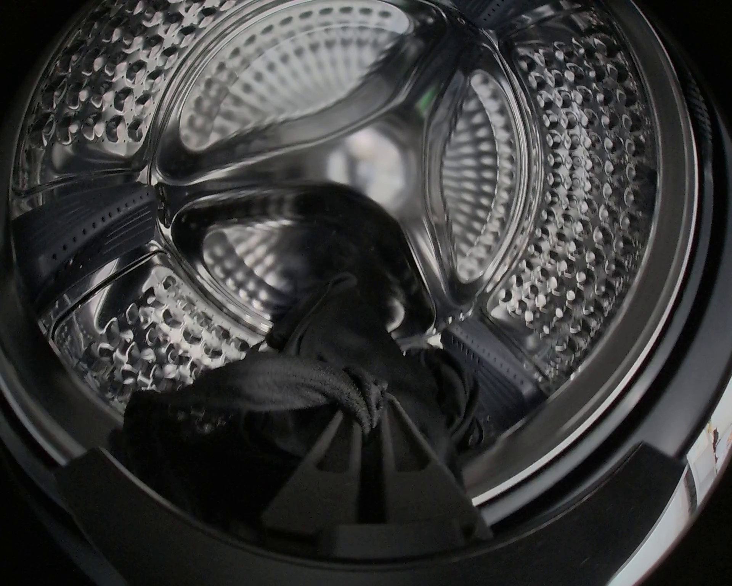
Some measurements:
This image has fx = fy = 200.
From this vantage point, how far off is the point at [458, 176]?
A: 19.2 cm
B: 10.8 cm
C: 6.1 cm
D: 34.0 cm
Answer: A: 19.2 cm
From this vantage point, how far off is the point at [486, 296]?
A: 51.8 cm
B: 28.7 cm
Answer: B: 28.7 cm
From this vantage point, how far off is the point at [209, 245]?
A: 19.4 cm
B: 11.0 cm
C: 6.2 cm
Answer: A: 19.4 cm
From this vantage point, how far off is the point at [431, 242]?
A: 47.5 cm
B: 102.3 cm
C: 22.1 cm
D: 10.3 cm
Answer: C: 22.1 cm
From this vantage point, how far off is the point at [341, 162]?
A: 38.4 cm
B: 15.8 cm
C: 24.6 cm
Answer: B: 15.8 cm
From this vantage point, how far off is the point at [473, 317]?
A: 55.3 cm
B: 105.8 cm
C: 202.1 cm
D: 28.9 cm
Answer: D: 28.9 cm
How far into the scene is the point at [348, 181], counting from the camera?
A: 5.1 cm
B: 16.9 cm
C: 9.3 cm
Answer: B: 16.9 cm
